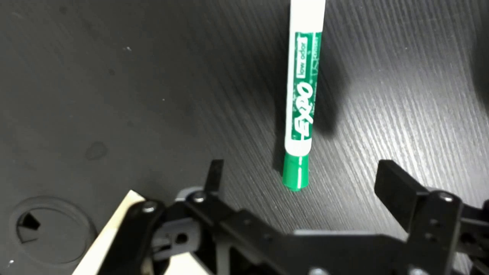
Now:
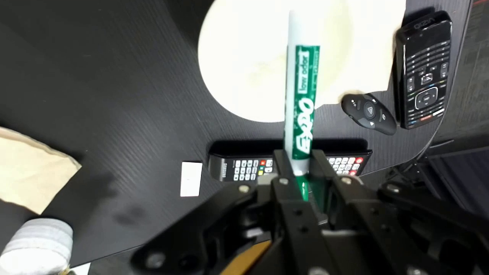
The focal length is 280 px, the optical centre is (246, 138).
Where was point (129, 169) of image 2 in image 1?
out of view
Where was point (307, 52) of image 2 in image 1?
moved
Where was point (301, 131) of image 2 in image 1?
moved
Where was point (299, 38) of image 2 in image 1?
moved
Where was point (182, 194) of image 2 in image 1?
out of view
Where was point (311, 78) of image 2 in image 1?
moved
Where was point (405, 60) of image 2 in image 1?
out of view
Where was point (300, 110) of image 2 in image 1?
moved
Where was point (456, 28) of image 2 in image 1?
out of view
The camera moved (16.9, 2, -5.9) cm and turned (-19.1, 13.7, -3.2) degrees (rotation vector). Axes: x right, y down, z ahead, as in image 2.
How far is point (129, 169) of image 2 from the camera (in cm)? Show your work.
In image 1: out of view, so can't triangulate
Estimated depth: about 35.2 cm
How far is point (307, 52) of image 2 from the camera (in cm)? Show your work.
In image 1: it moved, so can't triangulate
Estimated depth: about 13.8 cm
